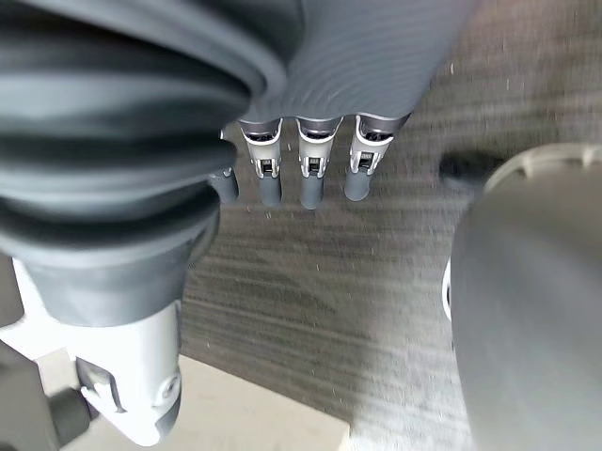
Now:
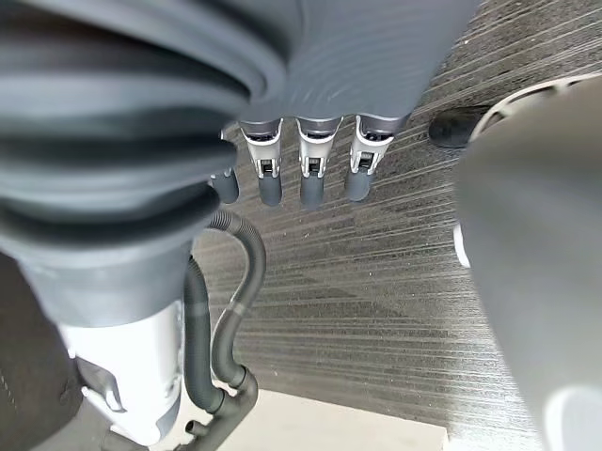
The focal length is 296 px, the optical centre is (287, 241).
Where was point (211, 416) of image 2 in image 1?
hidden
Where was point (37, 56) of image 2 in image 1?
on the gripper
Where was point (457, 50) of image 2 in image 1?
[442, 78]
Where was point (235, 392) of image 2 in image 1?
hidden
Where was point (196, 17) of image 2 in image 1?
on the gripper
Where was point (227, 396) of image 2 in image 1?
hidden
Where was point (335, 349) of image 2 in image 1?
[269, 333]
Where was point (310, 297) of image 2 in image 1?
[258, 278]
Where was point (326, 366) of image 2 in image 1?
[257, 347]
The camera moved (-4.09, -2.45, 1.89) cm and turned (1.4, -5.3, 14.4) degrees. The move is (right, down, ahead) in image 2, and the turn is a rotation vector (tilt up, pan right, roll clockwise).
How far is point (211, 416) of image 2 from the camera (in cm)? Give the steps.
Same point in image 1: hidden, so can't triangulate
Estimated depth ≈ 51.2 cm
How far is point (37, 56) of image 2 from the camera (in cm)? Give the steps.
Same point in image 1: it moves with the camera, so can't triangulate
Estimated depth ≈ 3.5 cm
